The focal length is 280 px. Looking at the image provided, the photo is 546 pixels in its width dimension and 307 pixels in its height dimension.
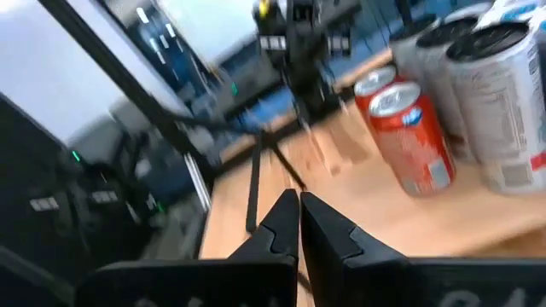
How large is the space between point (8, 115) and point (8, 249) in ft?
3.26

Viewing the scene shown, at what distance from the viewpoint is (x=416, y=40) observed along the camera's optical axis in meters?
0.30

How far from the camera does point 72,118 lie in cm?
245.2

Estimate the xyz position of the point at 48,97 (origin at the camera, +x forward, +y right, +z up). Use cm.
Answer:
(236.3, -199.0, 48.1)

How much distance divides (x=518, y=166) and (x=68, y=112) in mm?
3053

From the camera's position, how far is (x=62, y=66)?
249.6cm

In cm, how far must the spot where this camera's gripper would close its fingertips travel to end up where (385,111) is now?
20.7

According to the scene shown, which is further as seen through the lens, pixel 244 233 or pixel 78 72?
pixel 78 72

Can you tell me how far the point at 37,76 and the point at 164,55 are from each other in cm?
130.7

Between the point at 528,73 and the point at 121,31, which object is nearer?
the point at 528,73

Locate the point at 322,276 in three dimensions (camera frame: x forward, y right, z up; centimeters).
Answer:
(7.3, 1.2, -3.3)

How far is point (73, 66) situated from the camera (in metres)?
2.57

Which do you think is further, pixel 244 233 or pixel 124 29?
pixel 124 29

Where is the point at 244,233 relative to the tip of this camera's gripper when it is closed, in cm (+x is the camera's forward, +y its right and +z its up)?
(43.4, -7.7, -13.9)

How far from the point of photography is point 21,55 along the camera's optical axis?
2.29 meters

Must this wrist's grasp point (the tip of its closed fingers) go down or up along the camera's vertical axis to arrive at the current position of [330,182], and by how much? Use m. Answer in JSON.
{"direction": "down", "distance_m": 0.029}

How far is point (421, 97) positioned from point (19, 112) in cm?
280.6

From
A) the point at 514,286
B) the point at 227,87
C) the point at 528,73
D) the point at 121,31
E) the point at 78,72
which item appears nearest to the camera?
the point at 514,286

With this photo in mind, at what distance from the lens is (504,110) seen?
0.721 ft

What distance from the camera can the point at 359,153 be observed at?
53.5 cm

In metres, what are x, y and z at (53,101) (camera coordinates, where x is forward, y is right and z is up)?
(2.379, -1.959, 0.447)

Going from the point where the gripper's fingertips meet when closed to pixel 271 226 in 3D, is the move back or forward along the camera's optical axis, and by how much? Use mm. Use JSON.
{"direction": "back", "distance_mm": 36}

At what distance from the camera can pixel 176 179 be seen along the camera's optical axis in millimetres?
1900

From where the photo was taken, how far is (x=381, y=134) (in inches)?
11.35

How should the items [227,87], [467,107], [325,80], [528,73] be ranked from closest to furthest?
[528,73]
[467,107]
[325,80]
[227,87]

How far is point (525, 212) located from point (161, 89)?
3.65 meters

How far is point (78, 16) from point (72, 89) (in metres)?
2.44
